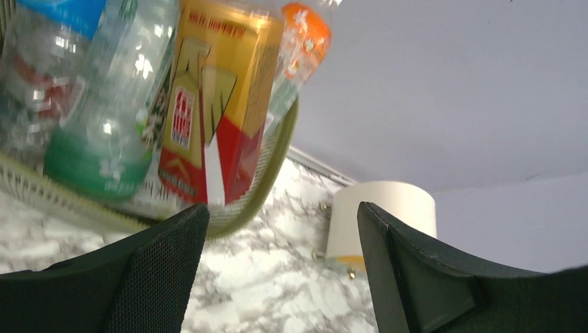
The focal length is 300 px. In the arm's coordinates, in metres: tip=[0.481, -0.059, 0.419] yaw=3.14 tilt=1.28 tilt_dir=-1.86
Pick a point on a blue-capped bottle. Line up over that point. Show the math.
Blue-capped bottle: pixel (54, 24)
Going straight down, the gripper lands at: (92, 242)
Error right in the picture ≈ -0.099 m
Error up in the picture ≈ 0.128 m
Picture right, in the arm's axes = (cos(yaw), sin(yaw)) = (cos(3.14), sin(3.14)) = (-1.000, 0.002)
Picture up, in the arm's axes = (-sin(yaw), cos(yaw)) = (-0.002, -1.000)
Move = error right × picture right + error up × picture up = -0.099 × (-1.000, 0.002) + 0.128 × (-0.002, -1.000) = (0.099, -0.128) m
Target = tip + move = (0.481, -0.059) + (0.099, -0.128) = (0.580, -0.187) m
Length of the move = √(0.099² + (-0.128)²) = 0.162 m
Lined up before the move (within 0.02 m)? 0.162 ≥ 0.02, so no
